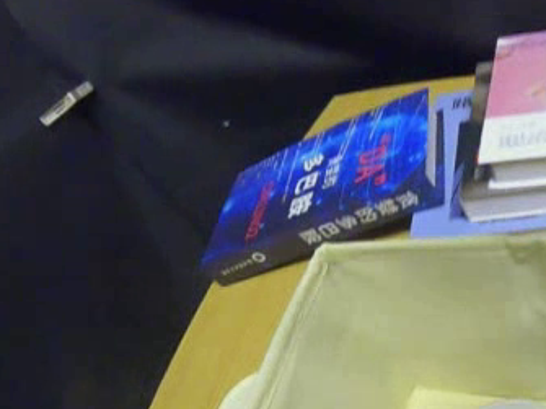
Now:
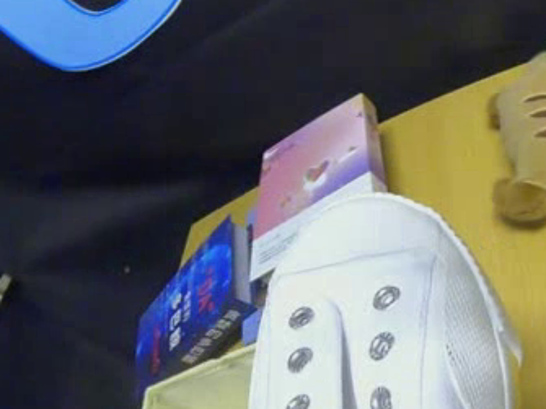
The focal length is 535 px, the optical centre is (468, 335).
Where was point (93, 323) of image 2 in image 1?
[161, 174]
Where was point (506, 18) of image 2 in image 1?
out of view
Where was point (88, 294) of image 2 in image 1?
[172, 139]
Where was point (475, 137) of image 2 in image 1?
out of view
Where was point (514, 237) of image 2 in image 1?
out of view
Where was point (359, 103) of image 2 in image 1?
out of view
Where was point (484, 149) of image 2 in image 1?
out of view
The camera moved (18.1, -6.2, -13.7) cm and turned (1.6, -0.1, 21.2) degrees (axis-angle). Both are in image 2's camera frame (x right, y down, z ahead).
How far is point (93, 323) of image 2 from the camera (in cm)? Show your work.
In image 1: (161, 174)
Lens distortion: too large to triangulate
Depth by eye ~ 97.9 cm
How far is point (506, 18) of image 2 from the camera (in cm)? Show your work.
In image 1: out of view, so can't triangulate
Depth by eye ~ 61.7 cm
